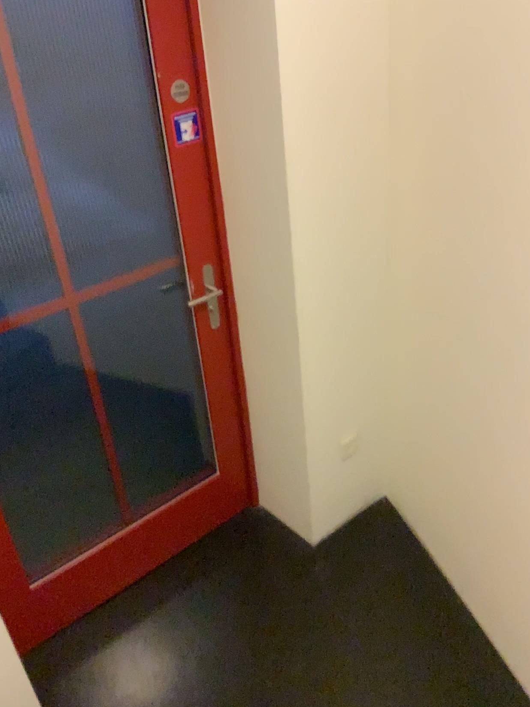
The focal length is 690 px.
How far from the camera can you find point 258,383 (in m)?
2.40

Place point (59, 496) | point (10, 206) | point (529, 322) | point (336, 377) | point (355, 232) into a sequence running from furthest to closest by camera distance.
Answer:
point (10, 206) > point (59, 496) > point (336, 377) > point (355, 232) > point (529, 322)

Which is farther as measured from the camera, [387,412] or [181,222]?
[387,412]

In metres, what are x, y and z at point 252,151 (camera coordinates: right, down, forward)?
(-0.03, -0.56, 1.90)

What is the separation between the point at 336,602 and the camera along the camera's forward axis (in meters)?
2.35

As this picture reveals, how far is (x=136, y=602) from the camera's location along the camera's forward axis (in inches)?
95.6

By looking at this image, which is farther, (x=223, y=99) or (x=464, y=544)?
(x=464, y=544)

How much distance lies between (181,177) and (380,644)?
157 cm

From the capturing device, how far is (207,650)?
7.32 feet

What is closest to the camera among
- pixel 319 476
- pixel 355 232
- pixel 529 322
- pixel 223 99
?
pixel 529 322

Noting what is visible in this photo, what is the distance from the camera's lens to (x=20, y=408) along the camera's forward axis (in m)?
3.62

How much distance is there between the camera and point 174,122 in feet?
6.54

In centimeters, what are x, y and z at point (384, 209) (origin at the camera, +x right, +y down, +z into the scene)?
(37, -44, 210)

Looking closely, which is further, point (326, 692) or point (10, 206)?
point (10, 206)

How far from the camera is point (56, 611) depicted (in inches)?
91.0

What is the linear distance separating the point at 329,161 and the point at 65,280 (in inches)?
33.1

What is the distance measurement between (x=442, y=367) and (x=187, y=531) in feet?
3.82

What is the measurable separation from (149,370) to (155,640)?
155 cm

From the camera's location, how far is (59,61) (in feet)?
8.88

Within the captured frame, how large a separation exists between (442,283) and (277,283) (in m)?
0.47

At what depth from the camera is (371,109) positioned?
6.21ft

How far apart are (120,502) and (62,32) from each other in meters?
1.84

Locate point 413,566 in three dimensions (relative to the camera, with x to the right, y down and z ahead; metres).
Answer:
(0.52, 0.75, 2.44)
